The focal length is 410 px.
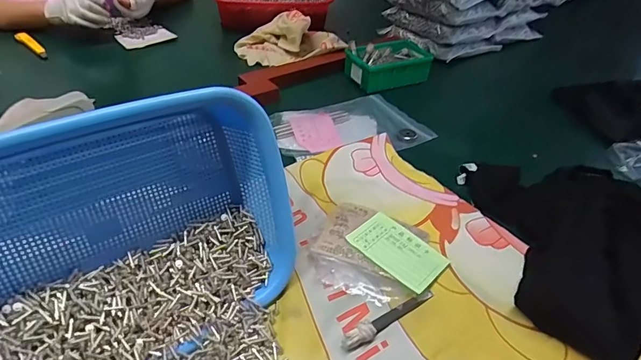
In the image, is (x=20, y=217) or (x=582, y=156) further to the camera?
(x=582, y=156)

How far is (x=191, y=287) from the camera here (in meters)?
0.369

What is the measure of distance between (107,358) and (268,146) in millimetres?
210

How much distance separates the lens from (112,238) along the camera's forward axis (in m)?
0.356

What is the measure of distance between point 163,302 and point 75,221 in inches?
3.89

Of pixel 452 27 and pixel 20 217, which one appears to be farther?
pixel 452 27

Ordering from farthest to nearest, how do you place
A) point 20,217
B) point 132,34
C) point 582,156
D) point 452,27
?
point 132,34
point 452,27
point 582,156
point 20,217

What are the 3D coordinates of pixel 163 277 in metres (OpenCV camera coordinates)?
(-0.139, 0.086, 0.365)

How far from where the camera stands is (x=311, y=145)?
601mm

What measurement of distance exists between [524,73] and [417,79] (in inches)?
14.41

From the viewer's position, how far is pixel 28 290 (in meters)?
0.326

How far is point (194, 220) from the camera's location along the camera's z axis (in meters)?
0.395

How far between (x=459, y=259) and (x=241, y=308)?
23.1cm

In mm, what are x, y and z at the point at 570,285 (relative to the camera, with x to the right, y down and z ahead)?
(227, 96, 375)

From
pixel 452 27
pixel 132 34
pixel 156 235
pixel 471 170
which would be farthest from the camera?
pixel 132 34

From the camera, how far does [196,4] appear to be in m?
1.136

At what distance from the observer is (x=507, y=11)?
0.882 metres

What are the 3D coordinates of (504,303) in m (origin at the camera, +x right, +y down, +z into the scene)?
(0.175, 0.117, 0.391)

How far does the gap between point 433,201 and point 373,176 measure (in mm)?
84

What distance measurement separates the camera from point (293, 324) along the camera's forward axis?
0.374 metres

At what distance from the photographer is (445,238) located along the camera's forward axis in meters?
0.468

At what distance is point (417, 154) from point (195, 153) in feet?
1.660

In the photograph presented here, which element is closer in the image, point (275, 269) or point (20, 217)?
point (20, 217)
